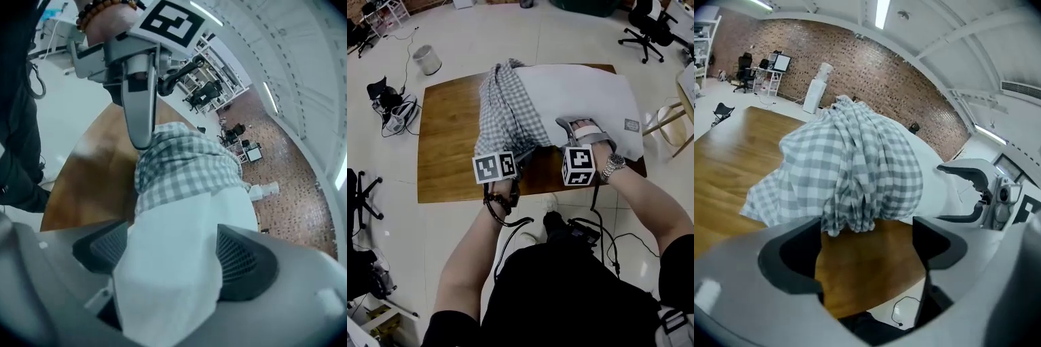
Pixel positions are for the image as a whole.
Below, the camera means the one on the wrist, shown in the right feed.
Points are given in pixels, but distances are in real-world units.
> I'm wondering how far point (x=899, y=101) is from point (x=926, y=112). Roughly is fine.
1.0 m.
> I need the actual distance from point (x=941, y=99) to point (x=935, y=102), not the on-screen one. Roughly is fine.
0.2 m.
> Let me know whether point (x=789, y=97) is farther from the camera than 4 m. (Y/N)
N.
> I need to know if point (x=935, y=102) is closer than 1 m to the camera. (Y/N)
N.
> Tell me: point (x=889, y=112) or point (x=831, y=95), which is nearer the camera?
Point (x=831, y=95).
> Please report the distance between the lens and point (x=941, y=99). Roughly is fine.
2.2 m.
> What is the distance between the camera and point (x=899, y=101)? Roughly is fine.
2.3 m.
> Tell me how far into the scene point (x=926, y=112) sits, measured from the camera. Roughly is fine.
2.5 m.
